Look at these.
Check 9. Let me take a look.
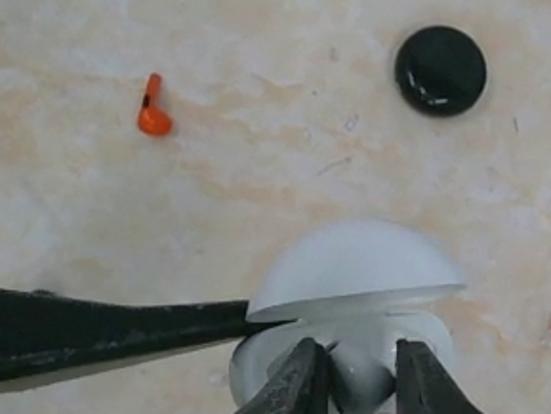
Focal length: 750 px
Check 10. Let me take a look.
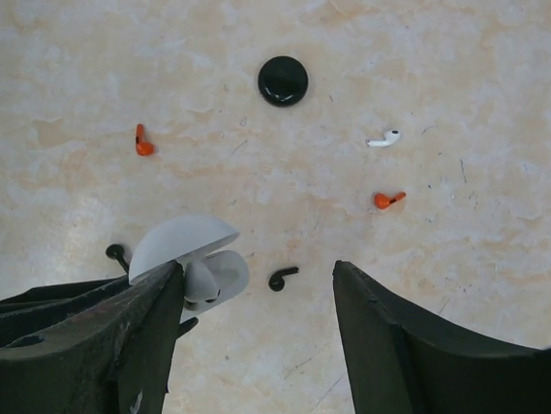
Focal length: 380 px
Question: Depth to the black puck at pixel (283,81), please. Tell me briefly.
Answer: Somewhere near 364 millimeters.

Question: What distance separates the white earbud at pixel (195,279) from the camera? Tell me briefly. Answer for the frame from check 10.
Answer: Close to 149 millimeters.

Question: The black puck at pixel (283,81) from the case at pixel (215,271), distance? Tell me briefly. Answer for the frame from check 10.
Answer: Best guess: 257 millimeters.

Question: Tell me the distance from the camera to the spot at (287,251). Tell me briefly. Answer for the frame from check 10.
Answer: Approximately 371 millimeters.

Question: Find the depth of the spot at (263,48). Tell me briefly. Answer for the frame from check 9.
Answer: Somewhere near 399 millimeters.

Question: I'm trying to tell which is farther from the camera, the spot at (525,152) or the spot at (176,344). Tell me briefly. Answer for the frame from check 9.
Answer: the spot at (525,152)

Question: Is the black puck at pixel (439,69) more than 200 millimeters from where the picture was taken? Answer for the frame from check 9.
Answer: Yes

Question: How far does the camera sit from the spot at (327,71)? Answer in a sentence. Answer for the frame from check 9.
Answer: It's about 399 millimeters away.

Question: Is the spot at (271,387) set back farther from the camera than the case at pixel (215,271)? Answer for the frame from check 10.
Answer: Yes

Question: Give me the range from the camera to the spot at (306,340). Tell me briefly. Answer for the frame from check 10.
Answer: Approximately 365 millimeters.

